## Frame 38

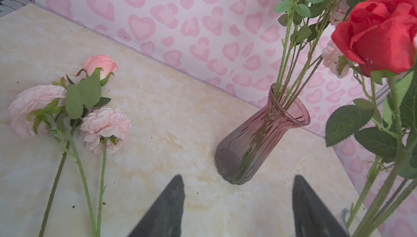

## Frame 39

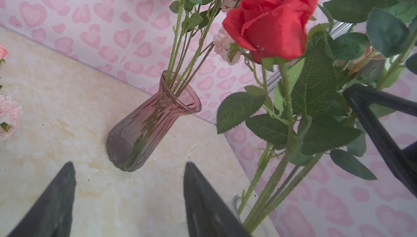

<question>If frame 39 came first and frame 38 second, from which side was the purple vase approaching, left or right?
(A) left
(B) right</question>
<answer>A</answer>
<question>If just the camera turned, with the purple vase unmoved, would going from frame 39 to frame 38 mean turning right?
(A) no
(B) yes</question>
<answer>A</answer>
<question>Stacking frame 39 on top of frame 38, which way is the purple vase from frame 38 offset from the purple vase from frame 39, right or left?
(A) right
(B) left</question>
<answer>A</answer>
